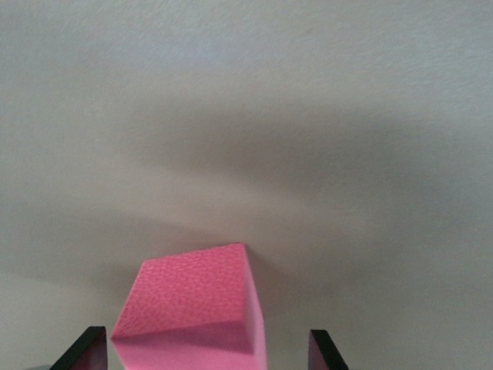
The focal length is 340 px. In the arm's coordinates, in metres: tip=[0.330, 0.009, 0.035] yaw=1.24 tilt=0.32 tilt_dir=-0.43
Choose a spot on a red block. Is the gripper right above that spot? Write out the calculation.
Red block: at (195, 342)
Where the gripper would land: (208, 346)
Error right in the picture ≈ -0.002 m
Error up in the picture ≈ 0.022 m
Picture right, in the arm's axes = (cos(yaw), sin(yaw)) = (cos(1.24), sin(1.24)) = (0.325, 0.946)
Picture up, in the arm's axes = (-sin(yaw), cos(yaw)) = (-0.946, 0.325)
Move = error right · picture right + error up · picture up = -0.002 · (0.325, 0.946) + 0.022 · (-0.946, 0.325) = (-0.021, 0.005) m
Target = tip + move = (0.330, 0.009) + (-0.021, 0.005) = (0.309, 0.014) m
Distance to move = √((-0.021)² + 0.005²) = 0.022 m
Lined up (within 0.02 m)? 0.022 ≥ 0.02, so no
